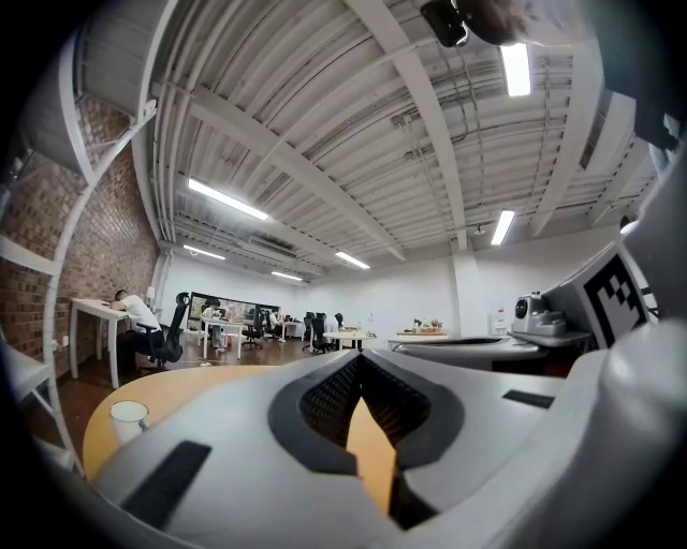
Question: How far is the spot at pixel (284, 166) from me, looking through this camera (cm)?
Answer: 153.9 cm.

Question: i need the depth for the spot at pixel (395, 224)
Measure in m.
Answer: 3.112 m or so.

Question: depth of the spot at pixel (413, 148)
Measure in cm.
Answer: Around 152.5 cm.

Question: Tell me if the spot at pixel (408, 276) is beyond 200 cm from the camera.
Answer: yes

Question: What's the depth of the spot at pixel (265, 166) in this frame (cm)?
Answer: Depth: 178.4 cm.

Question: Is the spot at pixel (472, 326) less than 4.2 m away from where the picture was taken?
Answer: yes

